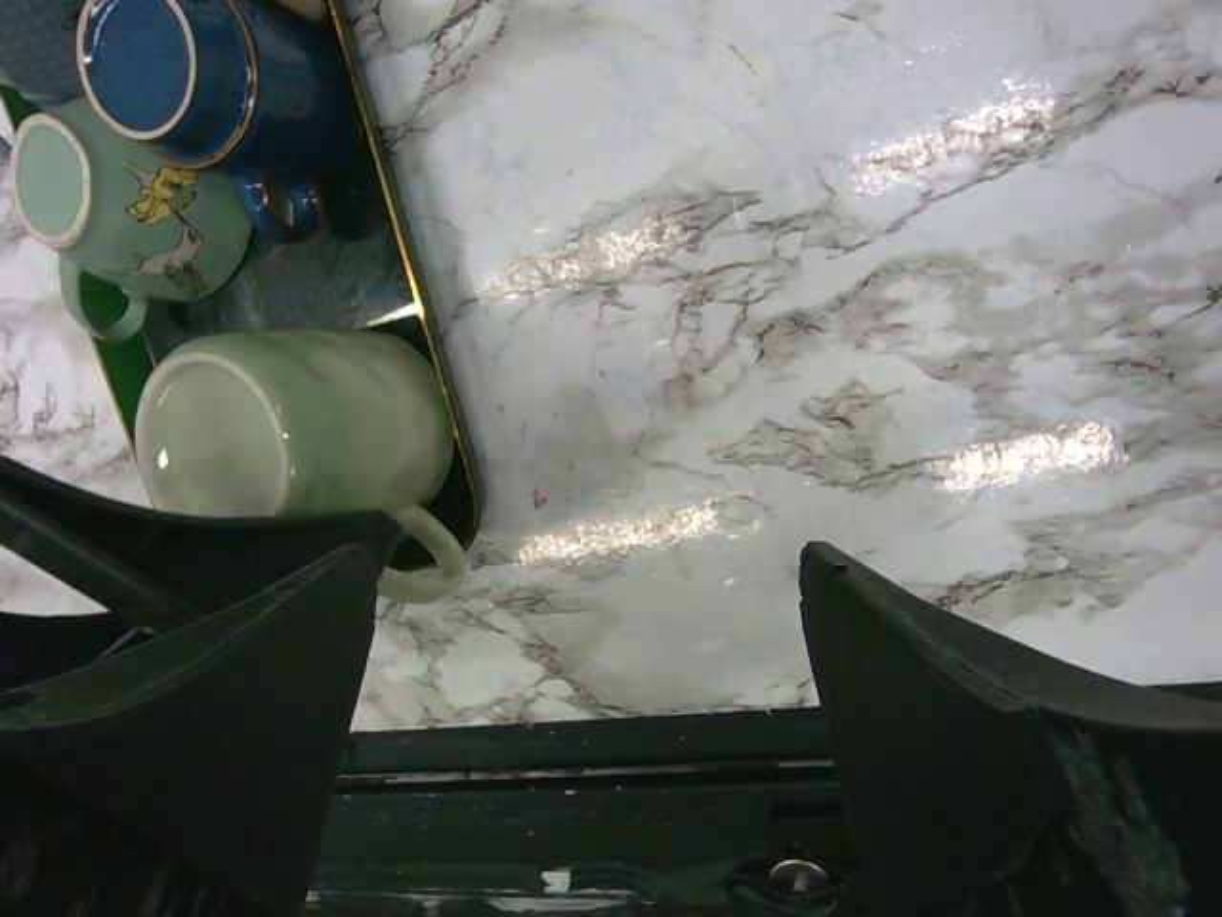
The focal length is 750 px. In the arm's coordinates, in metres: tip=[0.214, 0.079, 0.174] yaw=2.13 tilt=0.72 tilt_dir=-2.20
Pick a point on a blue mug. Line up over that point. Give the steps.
Blue mug: at (235, 86)
Going straight down, the gripper lands at: (728, 429)
Error right in the picture ≈ -0.155 m
Error up in the picture ≈ 0.123 m
Picture right, in the arm's axes = (cos(yaw), sin(yaw)) = (cos(2.13), sin(2.13)) = (-0.531, 0.848)
Picture up, in the arm's axes = (-sin(yaw), cos(yaw)) = (-0.848, -0.531)
Move = error right × picture right + error up × picture up = -0.155 × (-0.531, 0.848) + 0.123 × (-0.848, -0.531) = (-0.022, -0.197) m
Target = tip + move = (0.214, 0.079) + (-0.022, -0.197) = (0.192, -0.118) m
Length of the move = √((-0.022)² + (-0.197)²) = 0.198 m
Lined up to begin with (within 0.02 m)? 0.198 ≥ 0.02, so no
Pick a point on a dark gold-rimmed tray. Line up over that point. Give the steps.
Dark gold-rimmed tray: at (350, 277)
Going straight down, the gripper lands at: (728, 429)
Error right in the picture ≈ -0.170 m
Error up in the picture ≈ 0.063 m
Picture right, in the arm's axes = (cos(yaw), sin(yaw)) = (cos(2.13), sin(2.13)) = (-0.531, 0.848)
Picture up, in the arm's axes = (-sin(yaw), cos(yaw)) = (-0.848, -0.531)
Move = error right × picture right + error up × picture up = -0.170 × (-0.531, 0.848) + 0.063 × (-0.848, -0.531) = (0.037, -0.178) m
Target = tip + move = (0.214, 0.079) + (0.037, -0.178) = (0.251, -0.099) m
Length of the move = √(0.037² + (-0.178)²) = 0.182 m
Lined up to begin with (within 0.02 m)? 0.182 ≥ 0.02, so no
